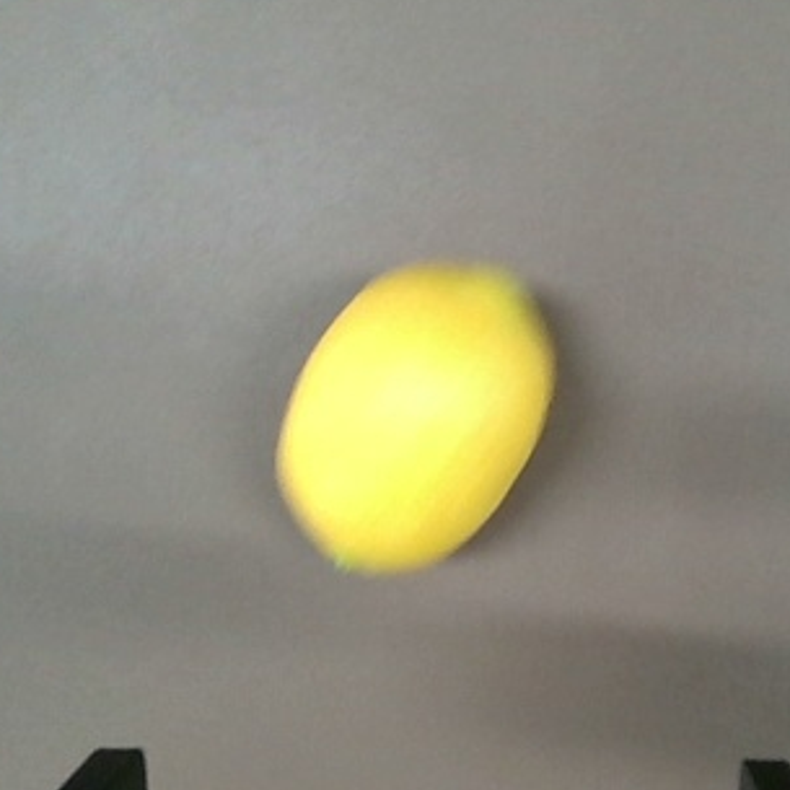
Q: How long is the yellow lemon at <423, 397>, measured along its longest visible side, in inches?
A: roughly 3.3 inches
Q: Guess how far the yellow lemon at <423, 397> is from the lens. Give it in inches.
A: roughly 9.3 inches
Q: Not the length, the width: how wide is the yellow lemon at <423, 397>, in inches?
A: roughly 2.3 inches
